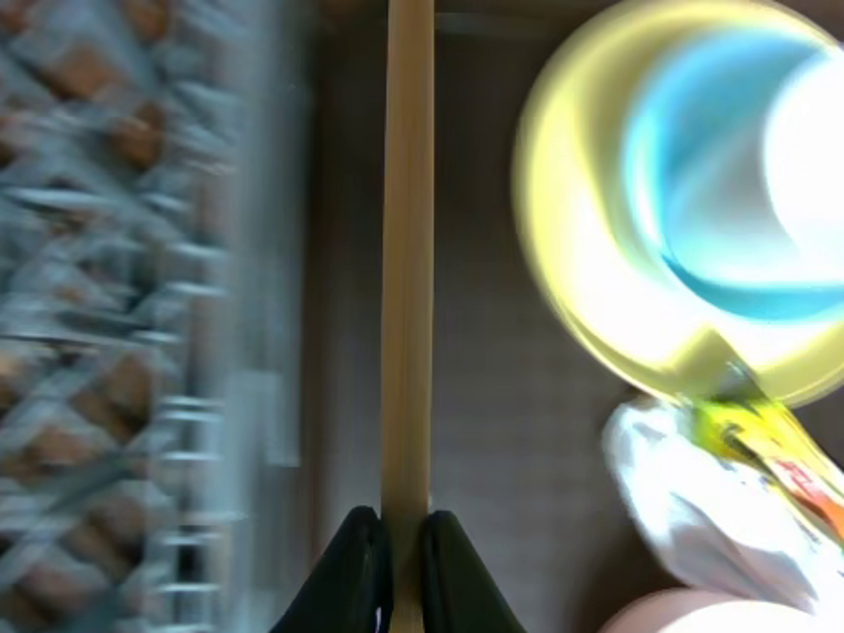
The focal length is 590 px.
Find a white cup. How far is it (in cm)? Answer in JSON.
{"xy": [830, 197], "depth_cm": 18.4}
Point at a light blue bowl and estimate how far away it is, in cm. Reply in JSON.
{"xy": [710, 92], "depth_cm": 23.7}
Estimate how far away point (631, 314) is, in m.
0.26
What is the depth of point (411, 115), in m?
0.08
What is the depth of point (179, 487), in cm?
23.3
